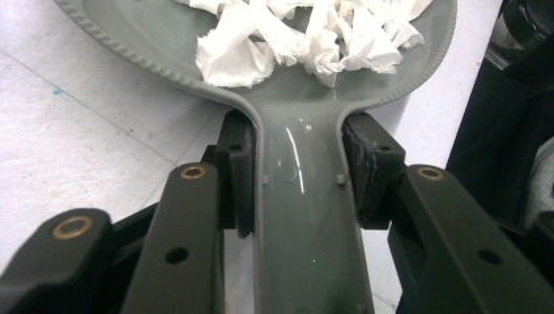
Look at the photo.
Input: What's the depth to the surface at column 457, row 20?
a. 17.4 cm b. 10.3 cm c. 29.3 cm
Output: a.
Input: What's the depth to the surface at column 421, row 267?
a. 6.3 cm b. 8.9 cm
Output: a.
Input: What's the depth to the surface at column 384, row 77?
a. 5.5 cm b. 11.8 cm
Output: b.
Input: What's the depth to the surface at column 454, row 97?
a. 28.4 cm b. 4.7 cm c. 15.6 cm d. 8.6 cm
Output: c.
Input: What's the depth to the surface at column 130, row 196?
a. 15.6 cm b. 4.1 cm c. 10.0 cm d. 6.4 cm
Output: c.
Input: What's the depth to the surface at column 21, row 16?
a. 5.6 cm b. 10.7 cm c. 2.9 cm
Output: b.
